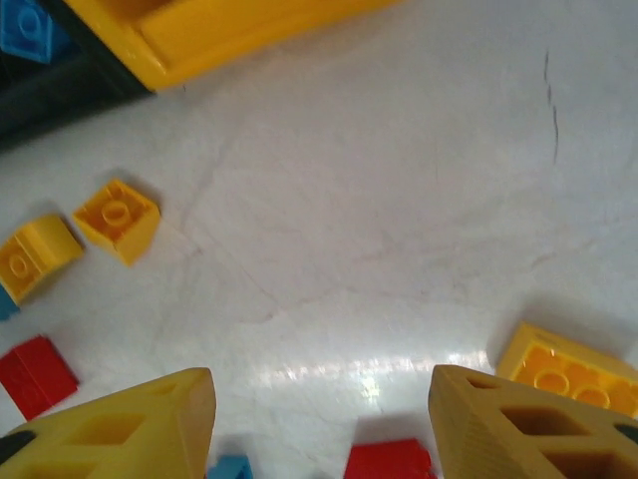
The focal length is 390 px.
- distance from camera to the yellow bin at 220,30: 6 inches
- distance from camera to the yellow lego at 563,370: 6 inches
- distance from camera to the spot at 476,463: 3 inches
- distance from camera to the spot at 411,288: 8 inches
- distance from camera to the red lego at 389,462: 8 inches
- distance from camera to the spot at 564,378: 6 inches
